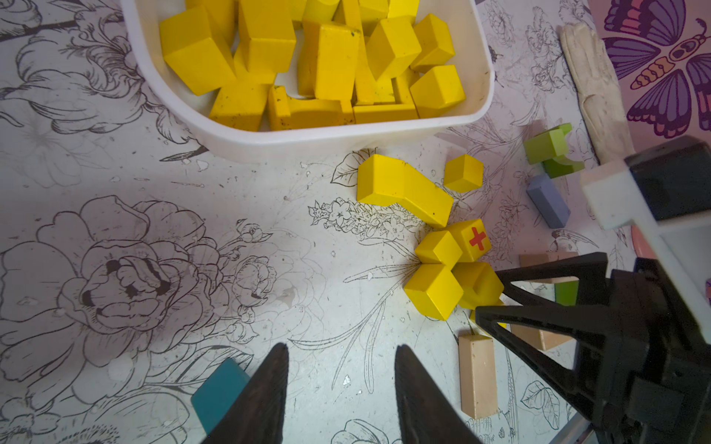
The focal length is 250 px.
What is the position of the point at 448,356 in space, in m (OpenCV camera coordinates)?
(0.096, 0.120, 0.229)

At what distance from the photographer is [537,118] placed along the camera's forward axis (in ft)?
1.134

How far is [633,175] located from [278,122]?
200 millimetres

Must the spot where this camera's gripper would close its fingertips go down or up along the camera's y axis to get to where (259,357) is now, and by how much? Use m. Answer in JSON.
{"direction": "down", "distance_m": 0.038}

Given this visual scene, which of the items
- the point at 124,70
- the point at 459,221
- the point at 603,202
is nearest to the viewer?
the point at 603,202

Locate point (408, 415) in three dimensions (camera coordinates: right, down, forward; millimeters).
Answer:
(21, 59, 79)

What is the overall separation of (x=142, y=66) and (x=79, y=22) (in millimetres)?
107

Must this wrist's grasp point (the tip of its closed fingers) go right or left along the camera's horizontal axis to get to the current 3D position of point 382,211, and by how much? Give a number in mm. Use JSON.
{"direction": "right", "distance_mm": 35}

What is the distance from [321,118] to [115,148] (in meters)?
0.134

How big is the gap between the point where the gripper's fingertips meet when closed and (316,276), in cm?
9.9

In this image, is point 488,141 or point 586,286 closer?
point 586,286

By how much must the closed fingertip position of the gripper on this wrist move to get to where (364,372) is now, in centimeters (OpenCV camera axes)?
(1.6, 6.3, 10.0)

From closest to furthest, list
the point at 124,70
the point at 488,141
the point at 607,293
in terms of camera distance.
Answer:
the point at 124,70 < the point at 607,293 < the point at 488,141

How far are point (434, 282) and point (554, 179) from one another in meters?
0.277

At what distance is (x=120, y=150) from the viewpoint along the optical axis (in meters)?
0.155

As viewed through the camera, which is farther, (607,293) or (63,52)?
(607,293)

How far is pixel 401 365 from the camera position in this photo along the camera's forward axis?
0.273ft

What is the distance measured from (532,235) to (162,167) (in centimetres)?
37.9

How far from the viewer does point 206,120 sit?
0.114m

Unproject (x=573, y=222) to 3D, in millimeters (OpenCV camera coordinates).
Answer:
(318, 6, 343)

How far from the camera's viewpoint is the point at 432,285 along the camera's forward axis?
0.642ft

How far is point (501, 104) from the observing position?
0.317 meters

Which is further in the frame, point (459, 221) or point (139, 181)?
point (459, 221)

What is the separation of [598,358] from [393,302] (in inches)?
5.03

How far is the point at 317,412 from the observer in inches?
6.99

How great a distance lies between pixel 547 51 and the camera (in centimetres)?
38.3

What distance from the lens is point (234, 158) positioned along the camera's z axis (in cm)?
16.4
